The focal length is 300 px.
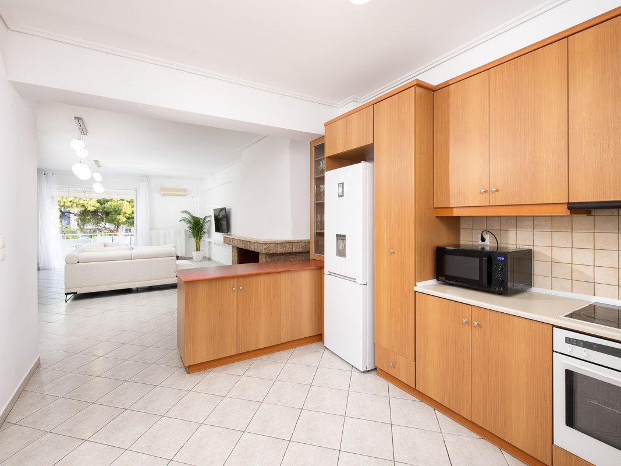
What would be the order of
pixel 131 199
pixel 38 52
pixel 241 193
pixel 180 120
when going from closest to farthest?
pixel 38 52 → pixel 180 120 → pixel 241 193 → pixel 131 199

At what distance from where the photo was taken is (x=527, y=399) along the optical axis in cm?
161

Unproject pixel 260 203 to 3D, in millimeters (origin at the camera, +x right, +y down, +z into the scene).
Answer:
(-834, -490, 4860)

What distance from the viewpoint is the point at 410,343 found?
2262 millimetres

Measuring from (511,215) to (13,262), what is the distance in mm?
3448

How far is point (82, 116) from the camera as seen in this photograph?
3.89 m

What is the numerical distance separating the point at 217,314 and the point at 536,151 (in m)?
2.63

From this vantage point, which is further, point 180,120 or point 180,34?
point 180,120

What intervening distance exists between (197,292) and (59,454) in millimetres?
1265

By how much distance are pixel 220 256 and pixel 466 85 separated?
7.23 metres

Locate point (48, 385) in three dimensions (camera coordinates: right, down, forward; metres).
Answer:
(-2.12, 1.23, 2.31)

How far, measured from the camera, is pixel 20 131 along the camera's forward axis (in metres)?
2.24

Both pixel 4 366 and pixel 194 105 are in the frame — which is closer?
pixel 4 366

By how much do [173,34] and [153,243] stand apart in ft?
25.9

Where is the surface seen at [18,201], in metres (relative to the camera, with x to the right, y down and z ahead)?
(-2.22, -0.24, 2.17)

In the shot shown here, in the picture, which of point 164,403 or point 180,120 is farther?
point 180,120

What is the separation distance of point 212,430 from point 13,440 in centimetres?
117

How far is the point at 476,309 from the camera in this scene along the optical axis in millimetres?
1830

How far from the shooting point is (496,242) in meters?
2.31

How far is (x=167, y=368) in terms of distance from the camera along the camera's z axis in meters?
2.66

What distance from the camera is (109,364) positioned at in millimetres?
2707

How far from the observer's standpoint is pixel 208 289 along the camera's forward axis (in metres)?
2.61

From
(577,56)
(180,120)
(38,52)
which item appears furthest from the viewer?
(180,120)
